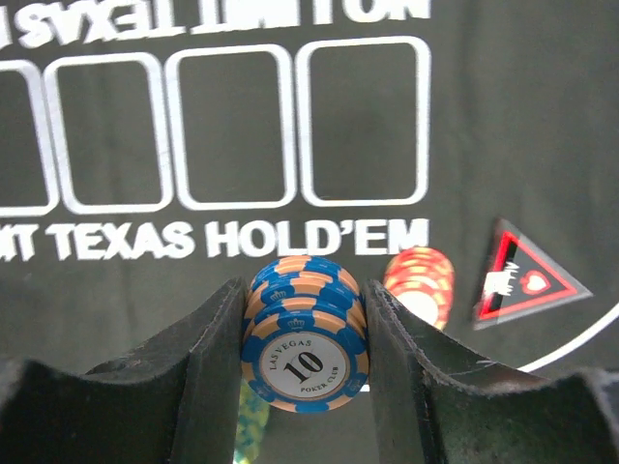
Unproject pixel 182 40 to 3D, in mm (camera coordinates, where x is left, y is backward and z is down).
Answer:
(75, -247, -113)

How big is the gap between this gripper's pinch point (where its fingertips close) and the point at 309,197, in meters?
0.121

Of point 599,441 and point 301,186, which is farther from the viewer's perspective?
point 301,186

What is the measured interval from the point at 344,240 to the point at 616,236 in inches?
6.31

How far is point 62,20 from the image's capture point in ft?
0.824

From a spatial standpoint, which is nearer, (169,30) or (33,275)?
(169,30)

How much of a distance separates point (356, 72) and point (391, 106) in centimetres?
2.8

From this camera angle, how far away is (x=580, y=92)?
9.12 inches

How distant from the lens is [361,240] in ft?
0.857

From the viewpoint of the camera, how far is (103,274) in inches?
11.15

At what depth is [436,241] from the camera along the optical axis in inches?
10.10

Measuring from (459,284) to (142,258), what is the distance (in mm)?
206

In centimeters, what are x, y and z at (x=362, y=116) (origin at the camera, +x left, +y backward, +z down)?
(-3.1, -24.6, -6.7)

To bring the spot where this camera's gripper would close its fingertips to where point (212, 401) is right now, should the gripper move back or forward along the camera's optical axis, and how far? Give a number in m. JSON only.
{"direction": "back", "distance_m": 0.116}

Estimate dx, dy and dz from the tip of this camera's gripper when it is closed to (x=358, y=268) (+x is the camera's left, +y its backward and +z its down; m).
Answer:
(-0.033, -0.117, -0.005)

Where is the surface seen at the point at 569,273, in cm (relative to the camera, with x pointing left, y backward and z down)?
(-15.8, -25.2, 2.5)

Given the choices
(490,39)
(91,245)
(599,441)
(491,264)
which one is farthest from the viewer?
(91,245)

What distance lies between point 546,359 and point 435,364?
0.236m

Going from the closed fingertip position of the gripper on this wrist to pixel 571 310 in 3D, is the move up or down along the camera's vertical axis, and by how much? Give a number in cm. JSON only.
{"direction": "down", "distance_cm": 2.1}

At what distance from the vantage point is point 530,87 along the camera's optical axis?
234mm

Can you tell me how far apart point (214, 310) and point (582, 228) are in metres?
0.231

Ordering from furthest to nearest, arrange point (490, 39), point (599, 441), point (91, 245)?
point (91, 245) > point (490, 39) > point (599, 441)

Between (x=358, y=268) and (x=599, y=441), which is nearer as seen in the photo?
(x=599, y=441)

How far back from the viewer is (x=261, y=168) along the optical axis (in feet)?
0.846

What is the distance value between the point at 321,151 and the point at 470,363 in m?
0.191

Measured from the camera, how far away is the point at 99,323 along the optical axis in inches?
11.47

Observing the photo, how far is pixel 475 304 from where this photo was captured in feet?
0.861
